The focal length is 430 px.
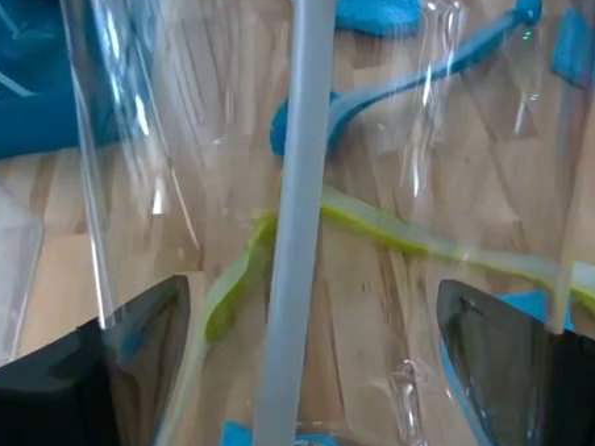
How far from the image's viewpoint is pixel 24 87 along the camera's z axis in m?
0.414

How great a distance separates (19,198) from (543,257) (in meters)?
0.401

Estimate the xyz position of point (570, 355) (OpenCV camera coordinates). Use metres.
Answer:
(0.043, 0.021, 0.068)

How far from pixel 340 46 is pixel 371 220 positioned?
192mm

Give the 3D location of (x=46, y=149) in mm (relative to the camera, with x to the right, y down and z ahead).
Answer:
(-224, -66, 372)

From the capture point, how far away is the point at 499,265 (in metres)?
0.274

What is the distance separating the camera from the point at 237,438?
23.3 centimetres

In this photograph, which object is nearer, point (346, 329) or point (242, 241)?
point (346, 329)

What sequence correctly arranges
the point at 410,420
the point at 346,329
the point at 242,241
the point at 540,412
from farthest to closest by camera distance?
the point at 242,241 → the point at 346,329 → the point at 410,420 → the point at 540,412

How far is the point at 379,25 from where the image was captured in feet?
1.261

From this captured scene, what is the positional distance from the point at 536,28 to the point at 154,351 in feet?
1.336

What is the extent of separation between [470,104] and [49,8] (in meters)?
0.469

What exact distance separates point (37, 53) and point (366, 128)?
35.7cm

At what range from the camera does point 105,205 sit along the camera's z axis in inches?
13.23

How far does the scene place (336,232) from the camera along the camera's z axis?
302mm

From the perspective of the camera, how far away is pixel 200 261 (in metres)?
0.302

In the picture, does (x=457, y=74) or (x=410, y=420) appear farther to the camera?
(x=457, y=74)

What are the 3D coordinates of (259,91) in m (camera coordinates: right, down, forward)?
(-0.033, -0.115, 0.373)

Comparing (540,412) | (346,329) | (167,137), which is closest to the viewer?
(540,412)

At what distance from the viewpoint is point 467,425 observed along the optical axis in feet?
0.770

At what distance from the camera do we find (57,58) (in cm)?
43.3

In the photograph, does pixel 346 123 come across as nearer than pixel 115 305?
No

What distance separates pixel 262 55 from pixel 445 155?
191 millimetres
